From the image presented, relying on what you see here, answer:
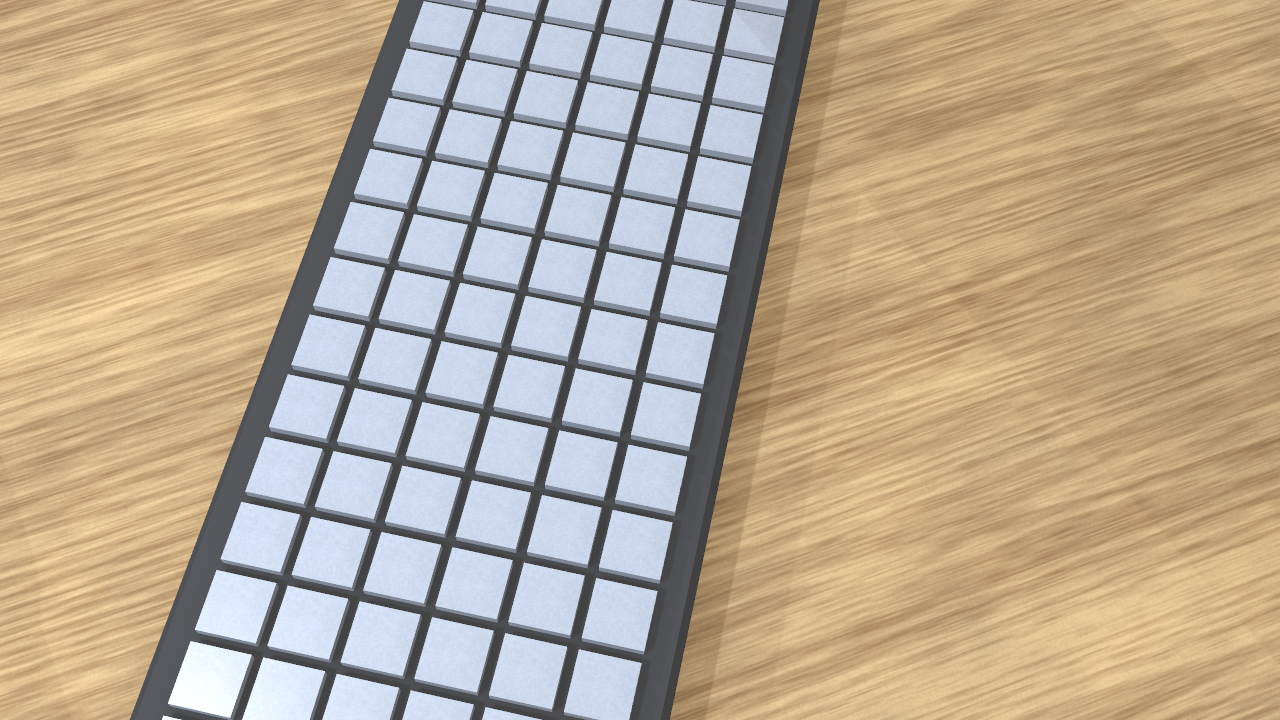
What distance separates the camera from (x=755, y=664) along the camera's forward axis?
15.09 inches

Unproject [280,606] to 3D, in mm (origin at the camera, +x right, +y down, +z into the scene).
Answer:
(-91, 63, 374)

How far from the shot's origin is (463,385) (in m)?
0.399

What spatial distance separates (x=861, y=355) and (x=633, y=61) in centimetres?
11.4

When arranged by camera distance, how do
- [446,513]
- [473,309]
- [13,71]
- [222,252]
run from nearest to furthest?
[446,513] < [473,309] < [222,252] < [13,71]

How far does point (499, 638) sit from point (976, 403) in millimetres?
151

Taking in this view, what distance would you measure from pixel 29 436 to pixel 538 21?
0.195 metres

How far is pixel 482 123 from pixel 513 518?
0.413 ft

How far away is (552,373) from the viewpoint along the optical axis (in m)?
0.401

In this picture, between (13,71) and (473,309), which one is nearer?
(473,309)

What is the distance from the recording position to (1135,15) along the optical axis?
0.482m

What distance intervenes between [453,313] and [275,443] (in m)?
0.060

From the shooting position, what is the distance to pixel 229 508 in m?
0.386

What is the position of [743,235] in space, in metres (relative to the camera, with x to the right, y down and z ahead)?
(0.030, -0.036, 0.426)

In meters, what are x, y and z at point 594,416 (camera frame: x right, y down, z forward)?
(-0.012, 0.015, 0.396)

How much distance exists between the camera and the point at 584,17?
0.457 metres

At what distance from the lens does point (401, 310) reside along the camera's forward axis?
0.410m

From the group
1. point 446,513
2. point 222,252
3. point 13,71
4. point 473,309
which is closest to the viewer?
point 446,513

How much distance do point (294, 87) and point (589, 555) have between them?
18.8cm

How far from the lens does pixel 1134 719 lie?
378mm

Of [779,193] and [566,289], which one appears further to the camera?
[779,193]

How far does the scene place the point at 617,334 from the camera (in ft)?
1.336

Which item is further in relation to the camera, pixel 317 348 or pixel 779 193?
pixel 779 193
